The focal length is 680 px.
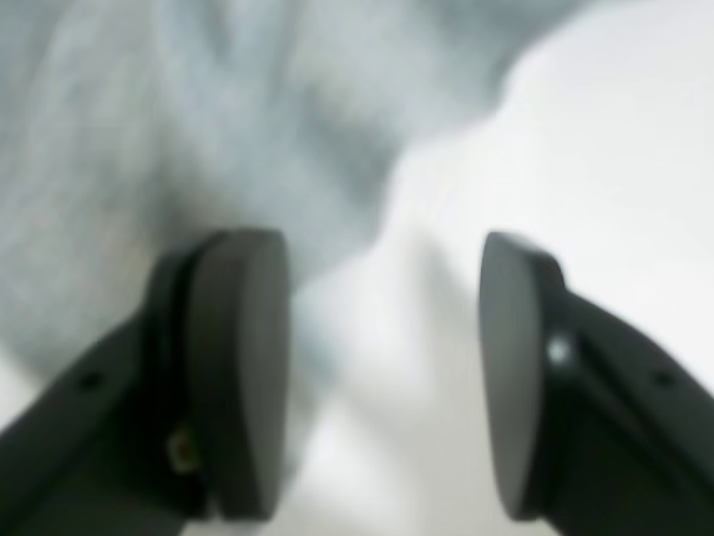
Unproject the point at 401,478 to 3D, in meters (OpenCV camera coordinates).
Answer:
(0.010, 0.046, 0.147)

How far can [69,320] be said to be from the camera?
0.578 ft

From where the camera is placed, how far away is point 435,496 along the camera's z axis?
0.475ft

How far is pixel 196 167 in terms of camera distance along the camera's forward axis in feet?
0.555

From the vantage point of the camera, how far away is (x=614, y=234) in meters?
0.145

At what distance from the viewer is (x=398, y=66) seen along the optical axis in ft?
0.527

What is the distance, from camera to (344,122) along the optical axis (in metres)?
0.160

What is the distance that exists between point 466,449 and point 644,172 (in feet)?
0.231

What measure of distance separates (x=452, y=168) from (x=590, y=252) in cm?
3.5

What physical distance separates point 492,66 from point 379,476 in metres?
0.095

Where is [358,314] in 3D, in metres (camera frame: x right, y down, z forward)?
(0.000, 0.011, 0.154)

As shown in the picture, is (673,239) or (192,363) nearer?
(192,363)

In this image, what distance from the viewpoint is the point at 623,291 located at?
0.142 meters

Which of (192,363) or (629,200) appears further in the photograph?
(629,200)

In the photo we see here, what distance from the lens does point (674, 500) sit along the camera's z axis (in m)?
0.063

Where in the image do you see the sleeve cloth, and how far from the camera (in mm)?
(141, 76), 179 mm

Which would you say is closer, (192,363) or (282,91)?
(192,363)

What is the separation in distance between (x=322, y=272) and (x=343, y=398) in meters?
0.029
